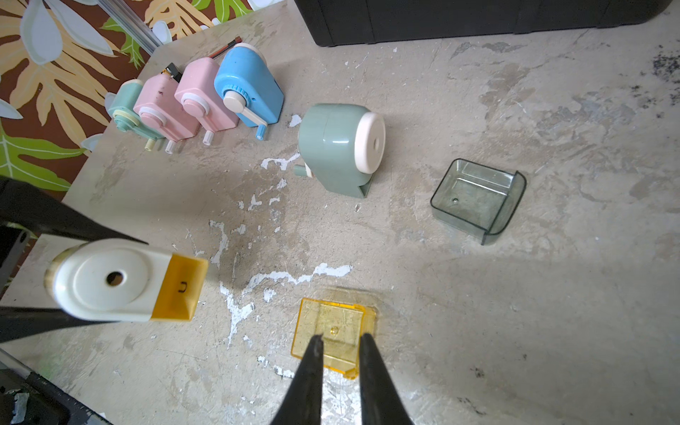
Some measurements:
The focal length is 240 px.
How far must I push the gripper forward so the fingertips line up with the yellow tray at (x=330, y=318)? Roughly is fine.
about 4 inches

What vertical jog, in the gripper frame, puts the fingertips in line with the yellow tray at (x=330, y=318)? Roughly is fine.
4 inches down

